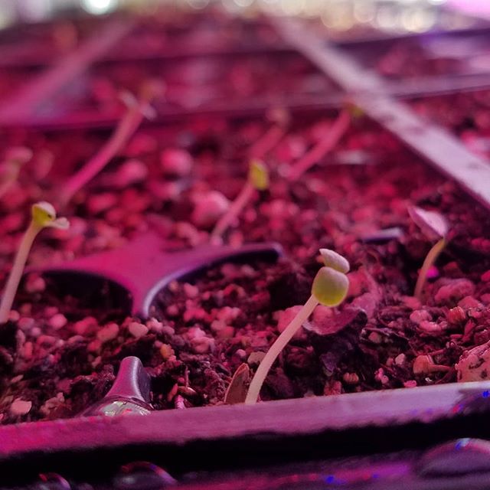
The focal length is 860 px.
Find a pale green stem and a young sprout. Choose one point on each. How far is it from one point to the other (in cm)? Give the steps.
Pale green stem: at (279, 349), depth ≈ 11.9 cm
Young sprout: at (320, 294), depth ≈ 11.6 cm
Offset across the image ≈ 0.9 cm
Depth offset = 11.9 − 11.6 = 0.3 cm
Distance = √(offset across the image² + depth offset²) = √(0.9² + 0.3²) = 0.9 cm
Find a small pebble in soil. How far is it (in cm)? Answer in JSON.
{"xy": [209, 209], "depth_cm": 16.7}
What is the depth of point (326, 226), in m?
0.161
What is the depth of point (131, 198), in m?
0.182
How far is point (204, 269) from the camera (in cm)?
14.9
